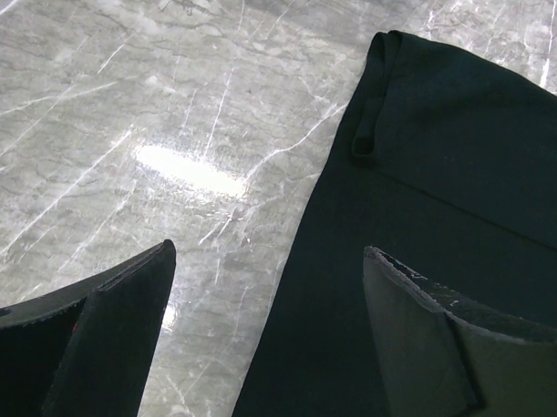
(1) Could you estimate how far the surface at column 516, row 152 is from the camera?
Solution: 12.9 inches
(2) Tell me how far into the scene the surface at column 519, row 249 sits, measured from the camera.
Solution: 12.9 inches
(3) Please estimate how far the surface at column 148, row 72 lies from the surface at column 293, row 158.
Solution: 5.3 inches
(4) Range to the surface at column 293, row 158?
Solution: 11.8 inches
(5) depth of the surface at column 479, row 297
Solution: 12.6 inches
(6) Tell me the distance from the viewpoint to the surface at column 500, row 106.
Solution: 12.7 inches
